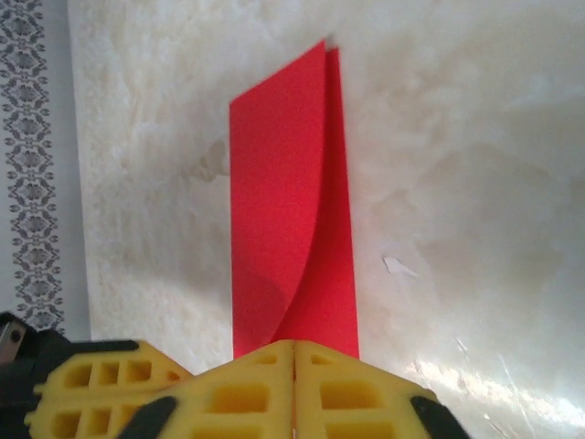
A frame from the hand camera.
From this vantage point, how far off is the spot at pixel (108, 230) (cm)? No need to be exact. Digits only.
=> 51
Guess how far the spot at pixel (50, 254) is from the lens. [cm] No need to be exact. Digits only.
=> 67
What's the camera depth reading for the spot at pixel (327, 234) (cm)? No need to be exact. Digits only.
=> 17
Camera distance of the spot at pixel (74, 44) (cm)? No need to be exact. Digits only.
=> 62
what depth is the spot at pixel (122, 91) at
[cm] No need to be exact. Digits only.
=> 42
